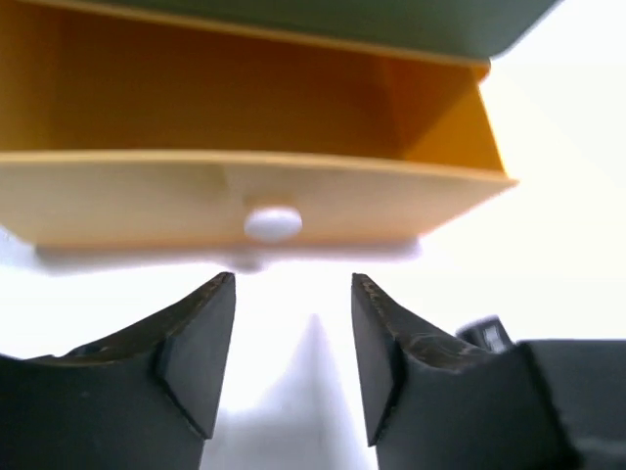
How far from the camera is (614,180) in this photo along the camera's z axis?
0.892ft

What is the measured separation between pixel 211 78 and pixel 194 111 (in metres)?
0.02

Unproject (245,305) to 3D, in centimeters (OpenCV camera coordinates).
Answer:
(-2.7, 2.9, 17.1)

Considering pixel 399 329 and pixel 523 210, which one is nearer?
pixel 399 329

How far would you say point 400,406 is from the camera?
69mm

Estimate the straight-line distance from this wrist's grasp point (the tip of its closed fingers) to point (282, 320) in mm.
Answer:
32

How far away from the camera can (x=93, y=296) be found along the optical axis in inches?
6.10

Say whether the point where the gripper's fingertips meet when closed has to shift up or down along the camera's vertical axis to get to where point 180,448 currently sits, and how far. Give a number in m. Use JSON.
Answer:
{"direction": "down", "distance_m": 0.032}

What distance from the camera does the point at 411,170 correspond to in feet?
0.42

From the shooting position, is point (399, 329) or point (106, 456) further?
point (399, 329)

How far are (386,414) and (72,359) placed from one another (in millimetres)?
61

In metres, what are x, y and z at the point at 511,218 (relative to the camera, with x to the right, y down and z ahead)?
(0.125, -0.012, 0.232)

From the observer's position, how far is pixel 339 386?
17.1 cm

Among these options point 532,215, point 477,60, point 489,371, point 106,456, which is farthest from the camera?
point 532,215

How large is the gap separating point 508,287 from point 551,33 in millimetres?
236

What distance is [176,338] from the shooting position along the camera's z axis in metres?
0.08

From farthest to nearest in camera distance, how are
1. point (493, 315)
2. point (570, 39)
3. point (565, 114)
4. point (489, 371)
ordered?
point (570, 39), point (565, 114), point (493, 315), point (489, 371)

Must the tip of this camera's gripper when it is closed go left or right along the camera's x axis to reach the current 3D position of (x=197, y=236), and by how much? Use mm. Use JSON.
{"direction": "left", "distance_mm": 41}

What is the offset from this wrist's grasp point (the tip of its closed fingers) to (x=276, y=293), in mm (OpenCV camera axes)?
(-8, 8, 27)

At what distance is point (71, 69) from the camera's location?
0.589 ft

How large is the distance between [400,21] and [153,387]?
0.14 metres

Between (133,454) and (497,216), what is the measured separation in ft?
0.73

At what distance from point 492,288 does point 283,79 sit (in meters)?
0.16

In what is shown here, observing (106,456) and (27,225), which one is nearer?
(106,456)

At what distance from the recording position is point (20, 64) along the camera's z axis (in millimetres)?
145

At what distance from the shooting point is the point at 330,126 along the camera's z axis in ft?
0.70

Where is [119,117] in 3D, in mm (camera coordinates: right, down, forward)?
(-87, -57, 179)
